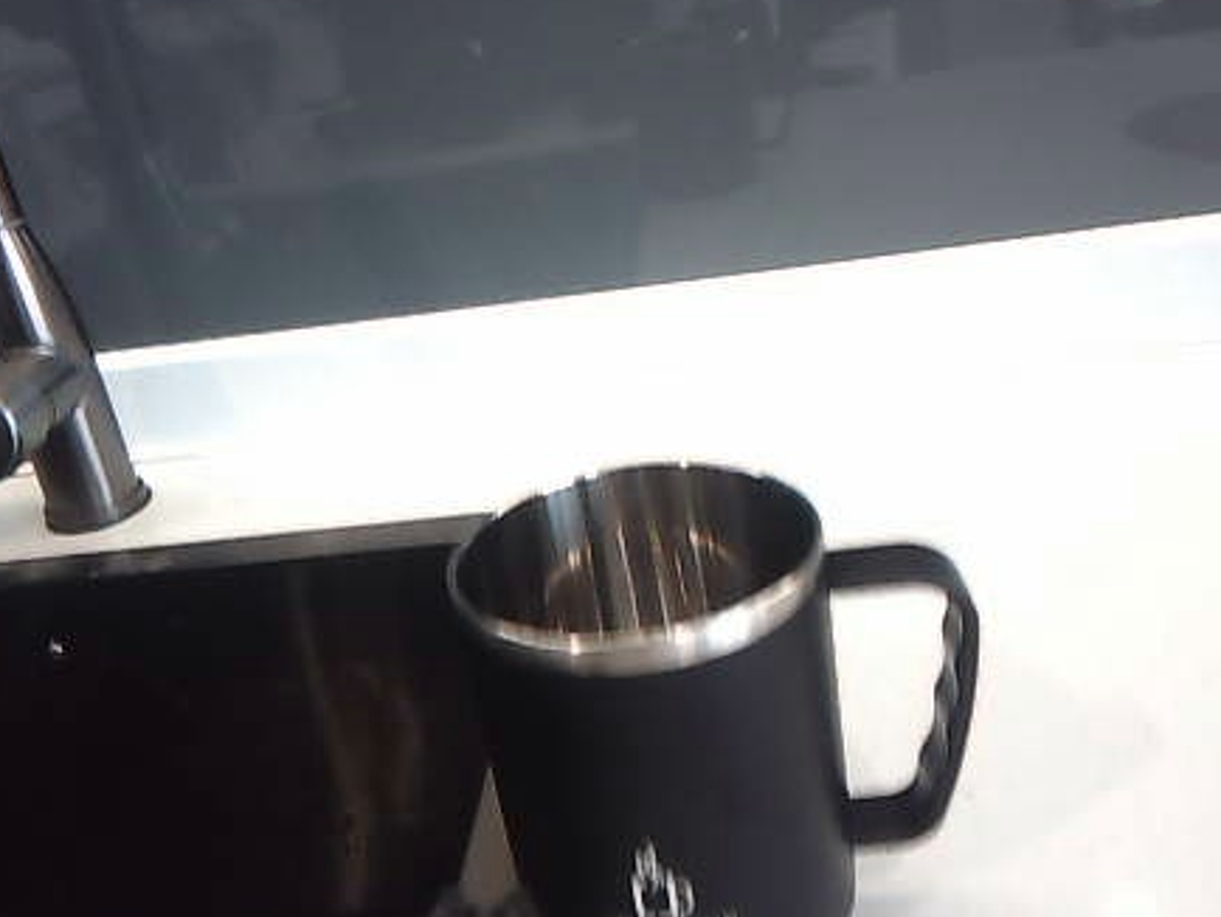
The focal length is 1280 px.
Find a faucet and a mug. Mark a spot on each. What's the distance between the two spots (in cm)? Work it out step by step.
Faucet: at (35, 403), depth ≈ 53.7 cm
Mug: at (645, 606), depth ≈ 31.7 cm
Difference across the image ≈ 25.6 cm
Depth difference = 53.7 − 31.7 = 22.0 cm
Straight-line distance = √(difference across the image² + depth difference²) = √(25.6² + 22.0²) = 33.8 cm
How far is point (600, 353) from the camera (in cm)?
62.8
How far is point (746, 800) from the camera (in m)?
0.267
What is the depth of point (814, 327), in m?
0.617
